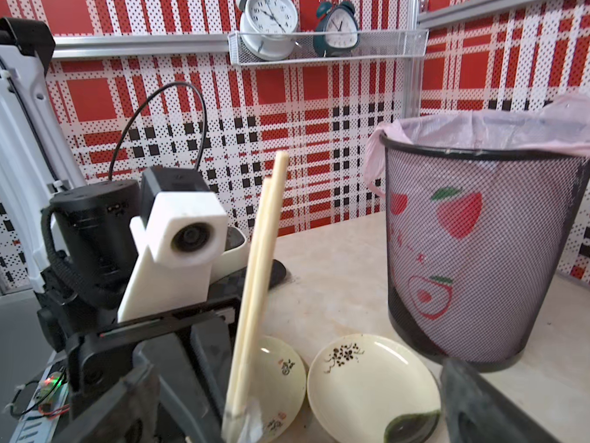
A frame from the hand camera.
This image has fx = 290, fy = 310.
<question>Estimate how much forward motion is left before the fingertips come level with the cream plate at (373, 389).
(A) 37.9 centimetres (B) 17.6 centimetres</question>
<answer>B</answer>
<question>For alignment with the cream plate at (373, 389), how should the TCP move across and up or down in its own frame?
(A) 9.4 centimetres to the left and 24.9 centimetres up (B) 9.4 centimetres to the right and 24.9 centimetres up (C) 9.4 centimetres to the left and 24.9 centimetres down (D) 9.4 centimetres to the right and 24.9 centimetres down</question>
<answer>D</answer>
